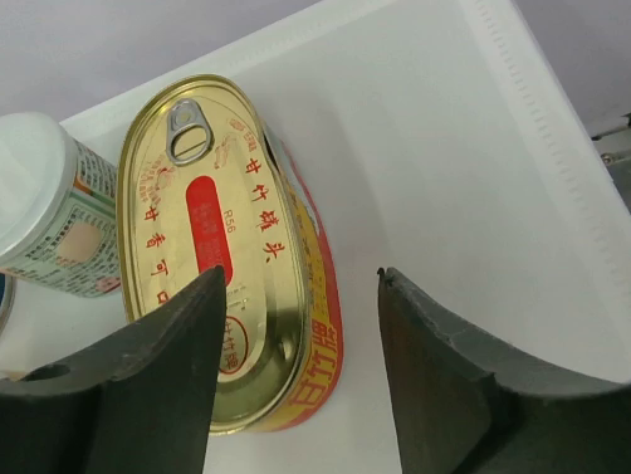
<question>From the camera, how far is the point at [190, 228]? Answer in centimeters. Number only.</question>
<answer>18.9</answer>
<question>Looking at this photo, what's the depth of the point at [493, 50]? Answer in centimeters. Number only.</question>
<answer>20.6</answer>
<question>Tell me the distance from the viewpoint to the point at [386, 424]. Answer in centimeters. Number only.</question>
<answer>17.5</answer>
